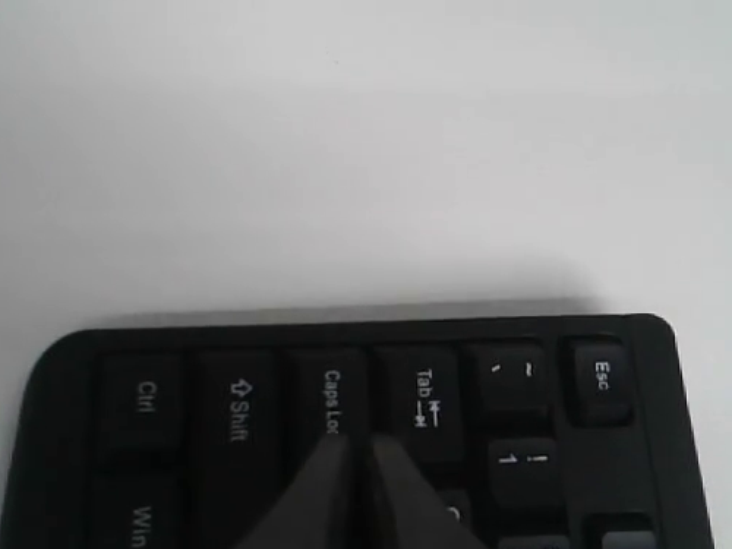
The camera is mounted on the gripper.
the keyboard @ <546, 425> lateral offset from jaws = right 4.0 cm
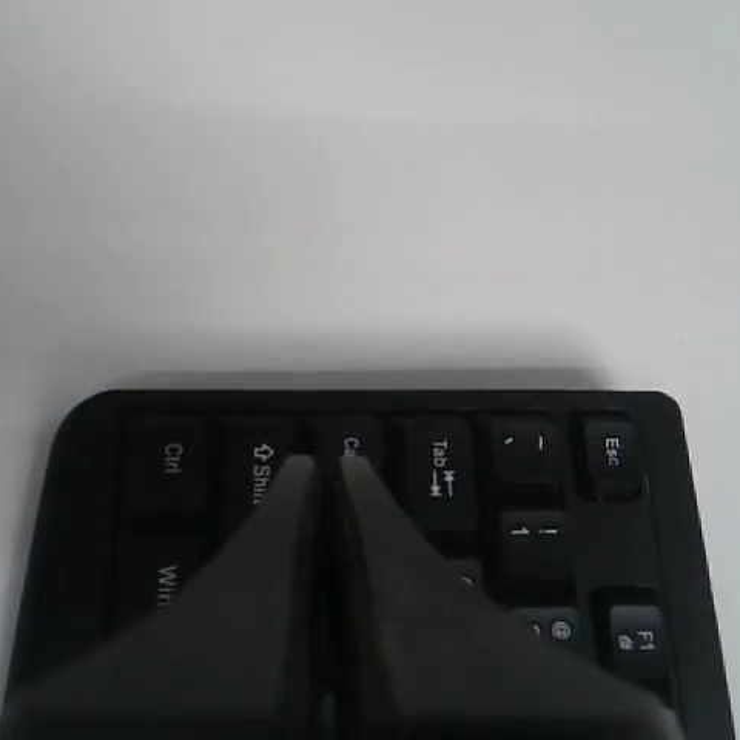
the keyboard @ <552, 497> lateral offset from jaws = right 4.9 cm
